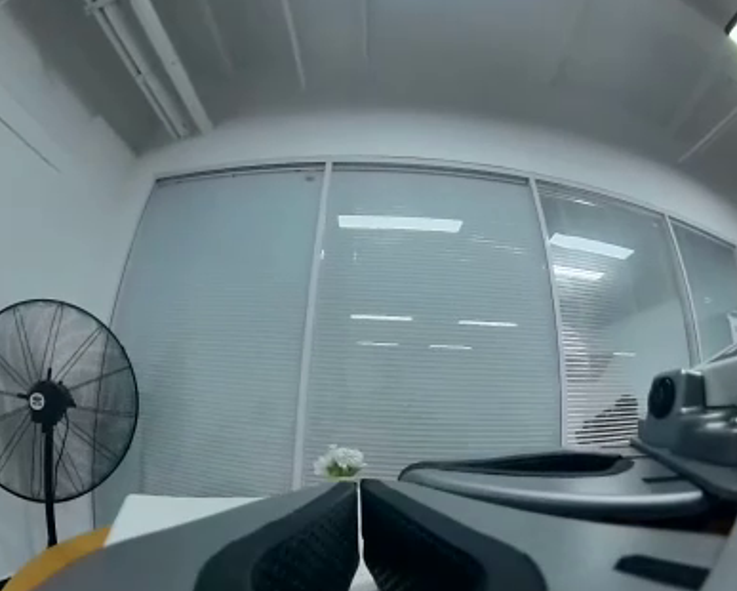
Operator: Tell which is farther away: pixel column 324, row 323 or pixel column 389, row 431.
Robot: pixel column 324, row 323
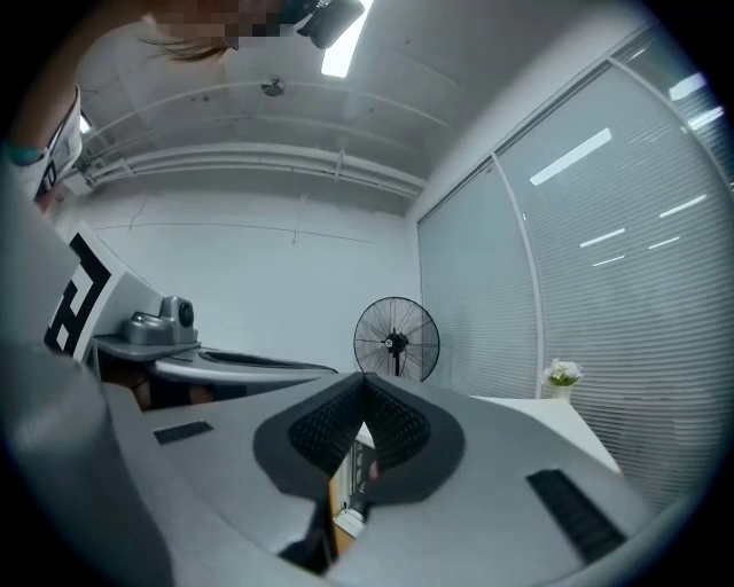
Operator: Tell which is farther away: pixel column 492, row 328 or pixel column 367, row 161.
Robot: pixel column 367, row 161
